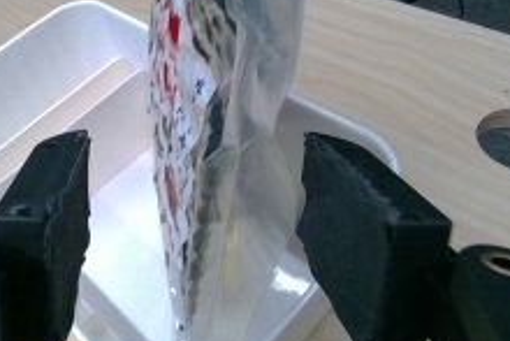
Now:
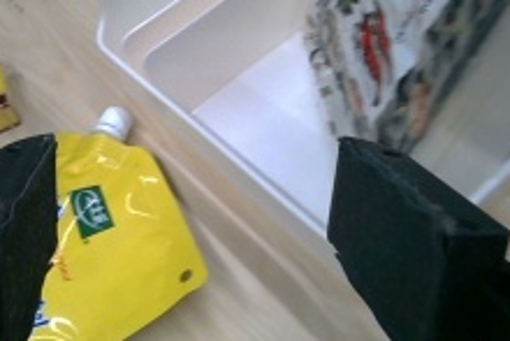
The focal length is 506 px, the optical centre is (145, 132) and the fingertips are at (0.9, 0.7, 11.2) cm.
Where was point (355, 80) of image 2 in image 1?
[169, 223]
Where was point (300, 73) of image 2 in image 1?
[150, 190]
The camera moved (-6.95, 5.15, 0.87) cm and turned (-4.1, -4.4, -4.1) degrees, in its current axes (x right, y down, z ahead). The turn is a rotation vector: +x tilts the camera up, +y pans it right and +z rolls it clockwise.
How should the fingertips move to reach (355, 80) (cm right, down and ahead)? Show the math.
In image 1: (169, 223)
Lens distortion: small
With the camera's turn undone = (169, 223) rotated by (4.1, 4.4, 4.1) degrees = (202, 189)
Parallax in x = 202 - 355 = -153 px
Pixels from centre = 202 - 145 = 57 px
Depth = (focal length * move right - pixels from centre * move ahead) / parallax = (506 * (-6.95) - 57 * 0.87) / (-153) = (-3516.7 - 49.59) / (-153) = -3566.29 / (-153) = 23.3 cm
Right of the camera = (x - centre x) * depth / focal length = (355 - 145) * 23.3 / 506 = 9.7 cm
Down from the camera = (y - centre y) * depth / focal length = (80 - 132) * 23.3 / 506 = -2.4 cm
From the fingertips = (right, down, depth) - fingertips = (9.7, -2.4, 23.3) - (0.9, 0.7, 11.2) = (8.8, -3.1, 12.1) cm
Between the fingers? no
